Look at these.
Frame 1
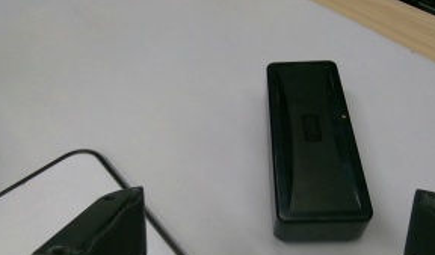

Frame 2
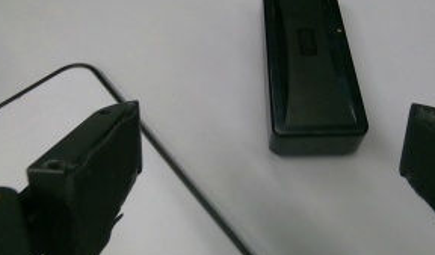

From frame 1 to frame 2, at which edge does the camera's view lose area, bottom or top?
top
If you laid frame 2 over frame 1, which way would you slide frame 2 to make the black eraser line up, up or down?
down
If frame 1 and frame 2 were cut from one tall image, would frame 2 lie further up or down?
down
